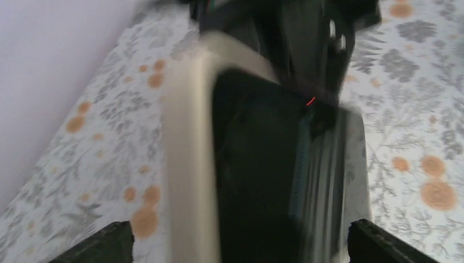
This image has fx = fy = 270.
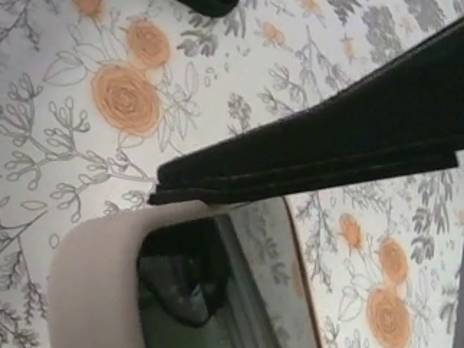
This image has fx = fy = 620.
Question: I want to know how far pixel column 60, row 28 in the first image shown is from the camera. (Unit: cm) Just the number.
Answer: 52.0

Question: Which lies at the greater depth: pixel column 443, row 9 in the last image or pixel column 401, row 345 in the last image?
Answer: pixel column 443, row 9 in the last image

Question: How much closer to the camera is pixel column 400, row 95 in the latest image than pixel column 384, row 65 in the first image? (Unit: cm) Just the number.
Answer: 36.8

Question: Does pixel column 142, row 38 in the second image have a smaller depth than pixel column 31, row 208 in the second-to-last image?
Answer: Yes.

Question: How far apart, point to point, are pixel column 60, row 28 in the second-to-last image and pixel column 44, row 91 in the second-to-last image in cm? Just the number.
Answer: 12.3

